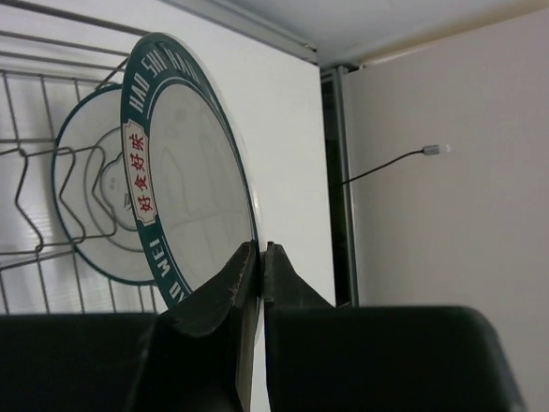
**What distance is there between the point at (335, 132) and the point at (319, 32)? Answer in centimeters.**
It's about 29.3 cm.

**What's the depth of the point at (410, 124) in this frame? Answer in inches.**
33.9 in from the camera.

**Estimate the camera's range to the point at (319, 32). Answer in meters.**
Around 0.740 m.

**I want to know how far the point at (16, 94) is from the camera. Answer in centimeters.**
Maybe 34.0 cm.

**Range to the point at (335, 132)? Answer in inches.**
Approximately 38.5 in.

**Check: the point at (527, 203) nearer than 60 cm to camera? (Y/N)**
N

